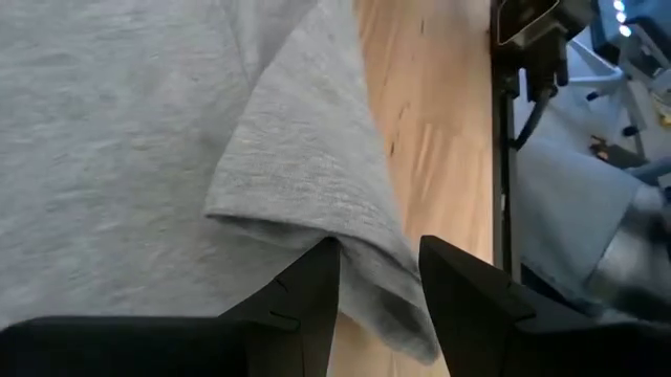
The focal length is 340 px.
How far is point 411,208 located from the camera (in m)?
0.167

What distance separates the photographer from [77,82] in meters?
0.126

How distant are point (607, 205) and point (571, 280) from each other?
14.3cm

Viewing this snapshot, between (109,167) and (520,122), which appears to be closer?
(109,167)

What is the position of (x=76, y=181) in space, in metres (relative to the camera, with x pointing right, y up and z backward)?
(-0.090, 0.003, -0.115)

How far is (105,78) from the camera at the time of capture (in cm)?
13.2

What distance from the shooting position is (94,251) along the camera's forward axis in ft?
0.363

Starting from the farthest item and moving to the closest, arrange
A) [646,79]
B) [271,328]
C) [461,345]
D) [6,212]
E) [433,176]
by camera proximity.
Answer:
[646,79], [433,176], [6,212], [461,345], [271,328]

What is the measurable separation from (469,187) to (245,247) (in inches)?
4.88

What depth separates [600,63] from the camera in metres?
2.011

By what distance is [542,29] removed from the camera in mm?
206

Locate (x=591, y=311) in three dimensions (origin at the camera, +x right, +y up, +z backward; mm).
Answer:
(425, -201, -563)

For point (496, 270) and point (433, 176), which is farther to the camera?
point (433, 176)

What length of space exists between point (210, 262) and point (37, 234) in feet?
0.174

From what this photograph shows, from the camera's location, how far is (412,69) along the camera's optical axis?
200 mm

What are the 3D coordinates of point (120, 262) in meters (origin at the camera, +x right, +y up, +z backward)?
(-0.073, -0.024, -0.113)

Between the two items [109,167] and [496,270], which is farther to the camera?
[109,167]

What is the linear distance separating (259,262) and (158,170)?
0.052 m

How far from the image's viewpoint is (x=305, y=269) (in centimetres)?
7.7

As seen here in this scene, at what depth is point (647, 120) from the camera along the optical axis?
2.024 meters

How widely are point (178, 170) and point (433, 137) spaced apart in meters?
0.130

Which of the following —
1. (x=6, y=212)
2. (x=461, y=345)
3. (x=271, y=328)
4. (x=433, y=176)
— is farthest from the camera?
(x=433, y=176)

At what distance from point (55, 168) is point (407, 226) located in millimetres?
140
